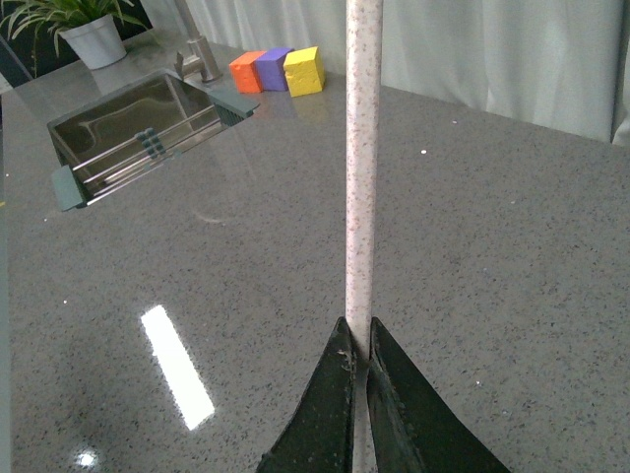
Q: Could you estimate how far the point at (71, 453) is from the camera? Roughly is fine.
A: 32 cm
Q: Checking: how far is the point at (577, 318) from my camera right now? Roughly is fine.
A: 29 cm
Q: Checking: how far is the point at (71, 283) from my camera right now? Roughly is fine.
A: 49 cm
